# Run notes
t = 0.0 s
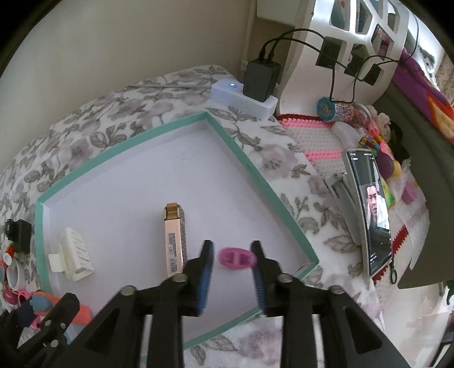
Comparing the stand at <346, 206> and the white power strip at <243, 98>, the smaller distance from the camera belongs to the stand.
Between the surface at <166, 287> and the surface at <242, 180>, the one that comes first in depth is the surface at <166, 287>.
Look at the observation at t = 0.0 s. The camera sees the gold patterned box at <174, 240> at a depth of 5.8 in.
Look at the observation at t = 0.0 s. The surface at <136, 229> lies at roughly 6.6 in from the camera.
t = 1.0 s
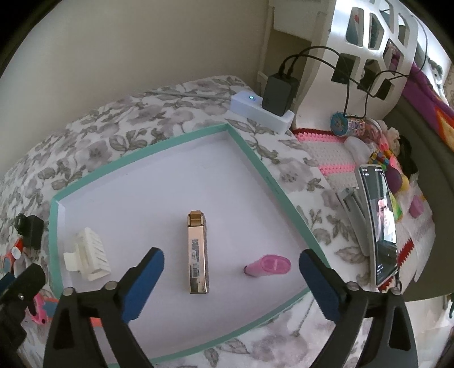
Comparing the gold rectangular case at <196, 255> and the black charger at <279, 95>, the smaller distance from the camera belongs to the gold rectangular case.
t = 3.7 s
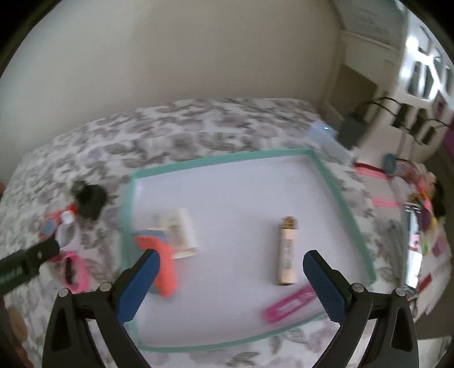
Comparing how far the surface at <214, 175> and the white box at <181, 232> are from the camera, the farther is the surface at <214, 175>.
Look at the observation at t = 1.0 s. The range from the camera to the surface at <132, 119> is 11.0 in.
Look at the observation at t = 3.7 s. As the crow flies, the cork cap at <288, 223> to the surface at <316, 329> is 5.6 in.
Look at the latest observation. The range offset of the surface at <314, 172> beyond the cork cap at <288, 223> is 2.7 in.
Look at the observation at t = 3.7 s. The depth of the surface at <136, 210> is 8.7 in.
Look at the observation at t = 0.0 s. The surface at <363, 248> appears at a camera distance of 6.2 in.
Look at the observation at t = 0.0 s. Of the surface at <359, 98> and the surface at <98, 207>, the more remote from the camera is the surface at <359, 98>.
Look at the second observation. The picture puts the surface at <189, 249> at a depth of 6.1 in.
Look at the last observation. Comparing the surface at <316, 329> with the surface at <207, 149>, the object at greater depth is the surface at <207, 149>.
